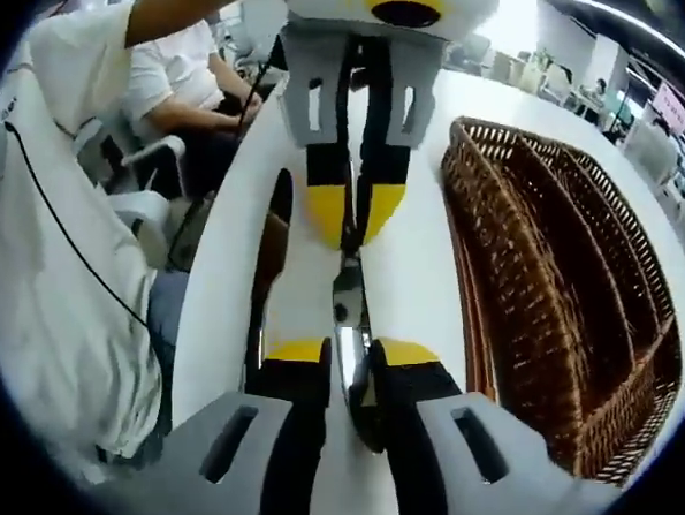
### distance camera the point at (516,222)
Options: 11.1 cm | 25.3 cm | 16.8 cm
11.1 cm

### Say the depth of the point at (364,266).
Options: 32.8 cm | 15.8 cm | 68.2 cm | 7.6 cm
15.8 cm

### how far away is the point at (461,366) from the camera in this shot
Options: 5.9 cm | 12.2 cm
12.2 cm

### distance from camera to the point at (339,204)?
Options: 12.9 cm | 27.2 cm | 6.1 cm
12.9 cm

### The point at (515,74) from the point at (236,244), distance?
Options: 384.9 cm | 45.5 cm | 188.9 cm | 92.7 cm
384.9 cm

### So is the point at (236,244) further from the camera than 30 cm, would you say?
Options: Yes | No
No

